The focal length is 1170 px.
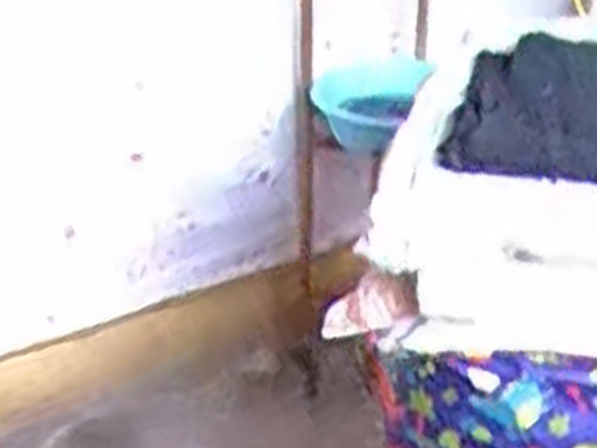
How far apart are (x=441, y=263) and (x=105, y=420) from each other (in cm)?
115.7

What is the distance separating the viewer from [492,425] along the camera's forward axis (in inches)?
57.16

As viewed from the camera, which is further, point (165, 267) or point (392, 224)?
point (165, 267)

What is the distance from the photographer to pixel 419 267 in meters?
1.39

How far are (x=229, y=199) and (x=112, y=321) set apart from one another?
20.53 inches

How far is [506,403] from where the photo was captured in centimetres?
142.3

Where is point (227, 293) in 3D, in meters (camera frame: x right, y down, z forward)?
(-0.154, 0.153, 2.559)

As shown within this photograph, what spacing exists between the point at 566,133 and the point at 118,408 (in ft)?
4.24

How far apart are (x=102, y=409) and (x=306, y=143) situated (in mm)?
835

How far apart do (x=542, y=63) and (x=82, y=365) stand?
1.29 m

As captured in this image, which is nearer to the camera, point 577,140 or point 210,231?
point 577,140

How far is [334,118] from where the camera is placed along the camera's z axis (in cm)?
267.3

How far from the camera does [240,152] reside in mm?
2921

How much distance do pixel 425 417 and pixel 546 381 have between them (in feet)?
0.58

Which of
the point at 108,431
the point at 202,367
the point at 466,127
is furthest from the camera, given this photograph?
the point at 202,367

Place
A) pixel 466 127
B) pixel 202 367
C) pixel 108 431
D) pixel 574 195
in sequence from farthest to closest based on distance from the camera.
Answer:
pixel 202 367, pixel 108 431, pixel 466 127, pixel 574 195

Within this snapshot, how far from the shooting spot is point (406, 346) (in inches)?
58.77

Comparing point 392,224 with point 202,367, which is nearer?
point 392,224

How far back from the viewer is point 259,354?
2749mm

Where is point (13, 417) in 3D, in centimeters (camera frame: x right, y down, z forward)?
(-58.8, 39.9, 240.6)

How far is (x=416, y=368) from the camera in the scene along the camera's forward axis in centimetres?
150.0

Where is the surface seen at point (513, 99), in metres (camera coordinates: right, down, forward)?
(0.273, -0.158, 1.493)

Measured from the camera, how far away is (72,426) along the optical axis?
7.808 ft
